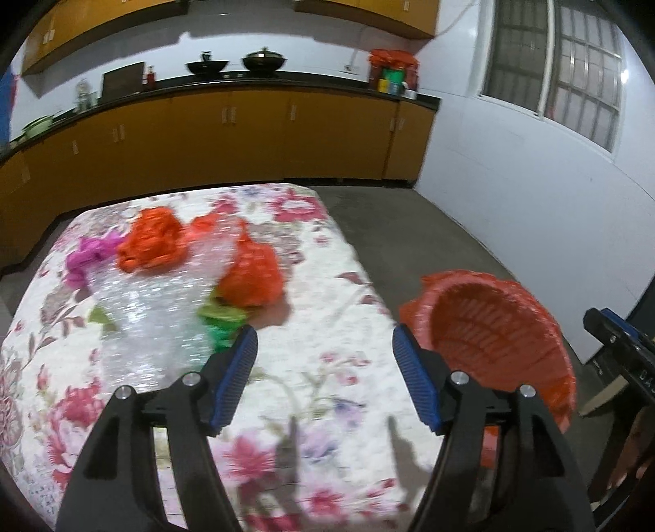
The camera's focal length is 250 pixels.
If I'm looking through this camera, how far away is point [180, 170]?
Looking through the camera, point [180, 170] is about 1.36 m away.
What's the camera's distance to point [146, 93]?
Looking through the camera, point [146, 93] is about 0.94 m away.
distance point [496, 424] and point [403, 124]
The distance of point [496, 424] from point [403, 124] is about 2.02 m.
